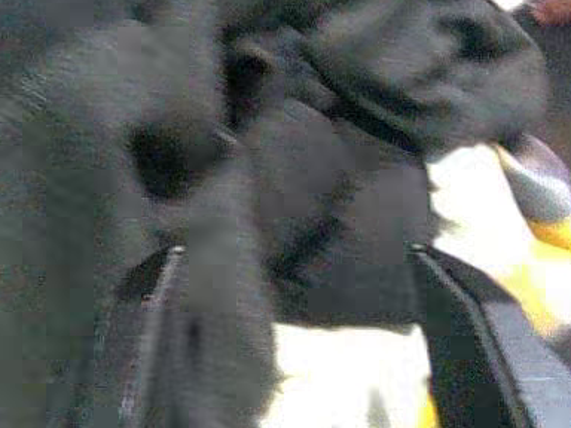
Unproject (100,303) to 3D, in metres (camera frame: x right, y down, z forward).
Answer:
(-0.033, 0.016, 0.106)

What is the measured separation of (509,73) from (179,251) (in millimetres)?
199

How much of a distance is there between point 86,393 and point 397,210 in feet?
0.439

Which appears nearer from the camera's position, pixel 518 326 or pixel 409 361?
pixel 518 326

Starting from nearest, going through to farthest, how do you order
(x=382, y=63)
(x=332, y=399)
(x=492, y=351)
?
(x=492, y=351), (x=332, y=399), (x=382, y=63)

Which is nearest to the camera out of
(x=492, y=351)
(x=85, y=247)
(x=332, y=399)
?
(x=492, y=351)

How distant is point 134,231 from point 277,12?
0.148m

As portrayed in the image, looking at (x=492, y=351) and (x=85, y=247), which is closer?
(x=492, y=351)

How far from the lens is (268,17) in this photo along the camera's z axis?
0.232 metres

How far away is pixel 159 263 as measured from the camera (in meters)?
0.099

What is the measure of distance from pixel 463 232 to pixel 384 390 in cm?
6.7

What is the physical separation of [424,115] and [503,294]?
0.140m

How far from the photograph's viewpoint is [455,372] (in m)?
0.096

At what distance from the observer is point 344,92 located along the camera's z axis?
0.224 m

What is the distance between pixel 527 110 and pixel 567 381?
0.206 m

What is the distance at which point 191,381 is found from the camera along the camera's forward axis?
116 mm

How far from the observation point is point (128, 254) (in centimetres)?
11.1

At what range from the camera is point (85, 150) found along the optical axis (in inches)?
4.32

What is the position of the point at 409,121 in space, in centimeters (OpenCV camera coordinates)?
(4.5, -3.4, 22.4)

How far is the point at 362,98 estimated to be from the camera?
224 mm

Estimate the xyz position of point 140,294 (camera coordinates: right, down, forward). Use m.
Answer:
(-0.022, 0.012, 0.090)

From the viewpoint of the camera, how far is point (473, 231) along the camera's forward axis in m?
0.213

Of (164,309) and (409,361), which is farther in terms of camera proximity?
(409,361)
